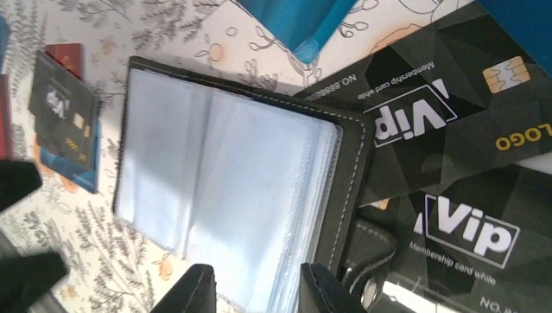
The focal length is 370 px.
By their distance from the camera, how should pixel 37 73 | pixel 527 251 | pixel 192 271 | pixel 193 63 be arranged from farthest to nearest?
pixel 37 73 → pixel 193 63 → pixel 527 251 → pixel 192 271

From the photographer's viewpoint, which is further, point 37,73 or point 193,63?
point 37,73

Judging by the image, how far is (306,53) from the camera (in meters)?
0.16

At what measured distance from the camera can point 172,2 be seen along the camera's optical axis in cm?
19.9

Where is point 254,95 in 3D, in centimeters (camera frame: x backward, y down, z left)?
(-16.8, -2.8, 1.0)

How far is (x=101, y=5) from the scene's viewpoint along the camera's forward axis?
234 millimetres

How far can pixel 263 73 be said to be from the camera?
0.567ft

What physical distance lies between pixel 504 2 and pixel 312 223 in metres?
0.10

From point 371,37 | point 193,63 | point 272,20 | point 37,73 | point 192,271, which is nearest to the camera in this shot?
point 192,271

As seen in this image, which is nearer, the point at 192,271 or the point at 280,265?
the point at 192,271

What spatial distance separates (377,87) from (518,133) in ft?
0.16

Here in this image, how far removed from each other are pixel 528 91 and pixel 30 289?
0.600ft

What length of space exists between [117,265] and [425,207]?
0.21 metres

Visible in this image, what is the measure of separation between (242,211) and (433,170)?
0.08 meters

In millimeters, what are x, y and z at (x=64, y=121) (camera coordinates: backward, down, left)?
(-268, -26, 159)

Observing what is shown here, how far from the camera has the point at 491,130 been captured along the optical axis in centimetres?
12.6

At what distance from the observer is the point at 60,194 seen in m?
0.29

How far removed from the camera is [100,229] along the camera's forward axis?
10.35 inches

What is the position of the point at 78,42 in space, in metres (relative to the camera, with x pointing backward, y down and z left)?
(-0.253, -0.081, 0.141)

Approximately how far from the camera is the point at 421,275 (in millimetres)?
143

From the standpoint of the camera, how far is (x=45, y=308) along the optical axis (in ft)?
1.07

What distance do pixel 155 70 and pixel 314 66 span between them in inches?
3.68

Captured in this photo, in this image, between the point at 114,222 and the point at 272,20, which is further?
the point at 114,222
